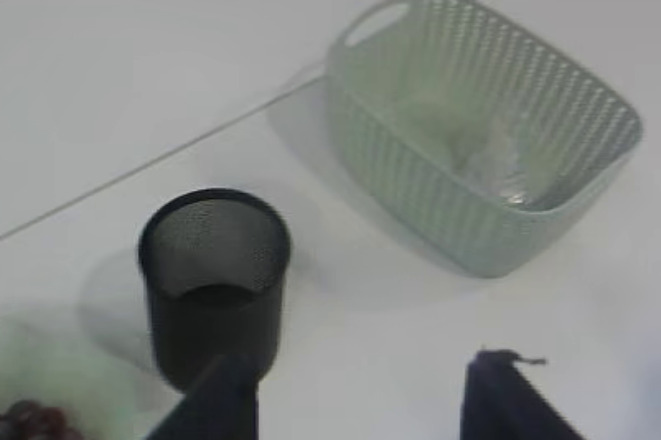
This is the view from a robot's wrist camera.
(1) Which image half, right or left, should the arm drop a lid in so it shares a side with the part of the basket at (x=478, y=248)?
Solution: Right
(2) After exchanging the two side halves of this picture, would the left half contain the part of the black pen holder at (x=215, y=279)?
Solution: No
